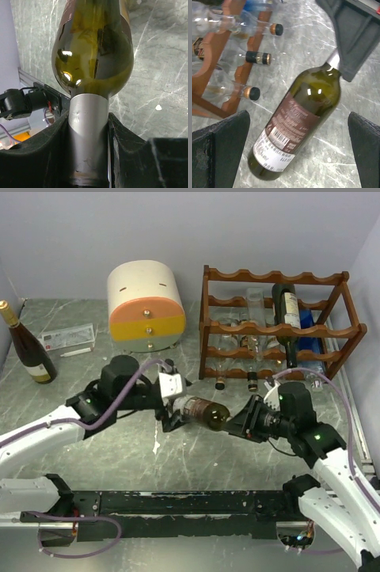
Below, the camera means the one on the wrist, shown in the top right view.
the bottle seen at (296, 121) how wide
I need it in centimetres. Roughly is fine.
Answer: 6
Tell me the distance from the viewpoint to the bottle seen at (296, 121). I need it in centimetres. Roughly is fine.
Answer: 22
